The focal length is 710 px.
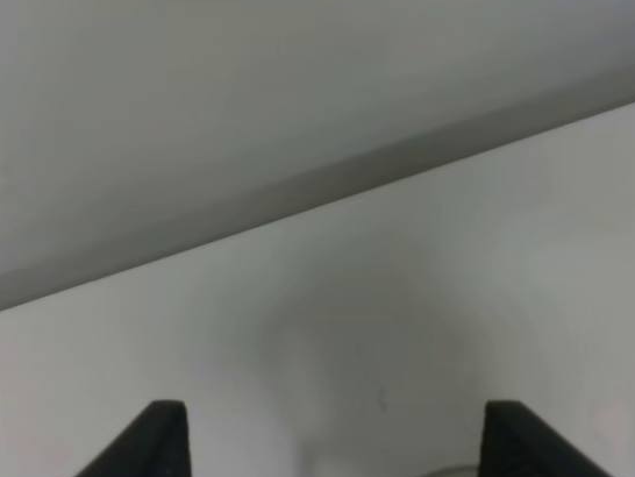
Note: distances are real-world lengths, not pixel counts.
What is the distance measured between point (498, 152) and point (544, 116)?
4.59 inches

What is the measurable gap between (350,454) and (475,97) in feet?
0.788

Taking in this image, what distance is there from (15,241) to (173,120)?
0.445 ft

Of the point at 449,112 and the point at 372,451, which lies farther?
the point at 449,112

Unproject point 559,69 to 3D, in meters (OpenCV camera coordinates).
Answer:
(0.151, -0.105, 0.446)

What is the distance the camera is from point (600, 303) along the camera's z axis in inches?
13.19

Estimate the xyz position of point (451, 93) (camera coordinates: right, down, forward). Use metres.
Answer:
(0.083, -0.089, 0.439)

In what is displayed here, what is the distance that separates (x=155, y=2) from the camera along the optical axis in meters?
0.321

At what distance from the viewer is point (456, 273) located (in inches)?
14.00

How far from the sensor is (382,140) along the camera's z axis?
0.459 m

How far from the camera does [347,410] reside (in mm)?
331

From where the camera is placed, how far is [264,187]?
1.535ft

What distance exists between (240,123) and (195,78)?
0.047 m

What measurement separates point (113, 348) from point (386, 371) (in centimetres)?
14.3

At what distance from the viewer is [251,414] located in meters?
0.338

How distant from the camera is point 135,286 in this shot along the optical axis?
38.6 centimetres

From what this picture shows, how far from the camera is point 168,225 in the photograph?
1.550 feet

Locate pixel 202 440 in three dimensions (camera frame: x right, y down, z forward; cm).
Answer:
(-5.4, 9.6, 33.6)

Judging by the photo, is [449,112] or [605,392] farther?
[449,112]

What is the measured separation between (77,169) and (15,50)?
0.301 feet

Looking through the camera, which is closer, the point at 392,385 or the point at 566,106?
the point at 392,385
